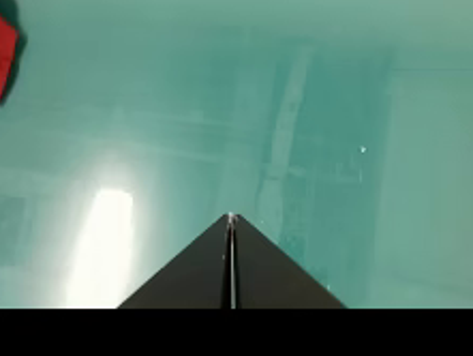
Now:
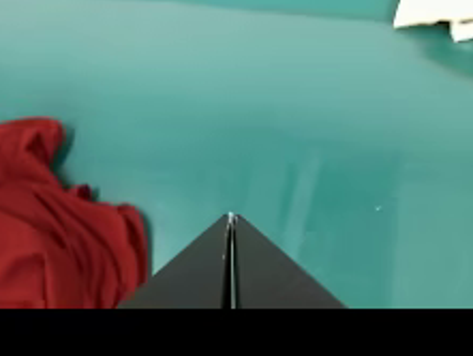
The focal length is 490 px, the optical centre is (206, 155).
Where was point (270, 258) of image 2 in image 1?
on the gripper
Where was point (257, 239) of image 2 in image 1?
on the gripper
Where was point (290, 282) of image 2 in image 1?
on the gripper
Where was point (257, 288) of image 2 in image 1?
on the gripper
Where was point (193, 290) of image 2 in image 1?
on the gripper
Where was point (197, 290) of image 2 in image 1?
on the gripper
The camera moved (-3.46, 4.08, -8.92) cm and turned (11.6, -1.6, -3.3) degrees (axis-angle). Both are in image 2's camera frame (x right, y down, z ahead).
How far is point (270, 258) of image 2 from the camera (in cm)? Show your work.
Same point in image 1: it moves with the camera, so can't triangulate
Depth ≈ 12.8 cm
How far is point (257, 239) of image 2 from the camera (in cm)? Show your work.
Same point in image 1: it moves with the camera, so can't triangulate
Depth ≈ 14.3 cm
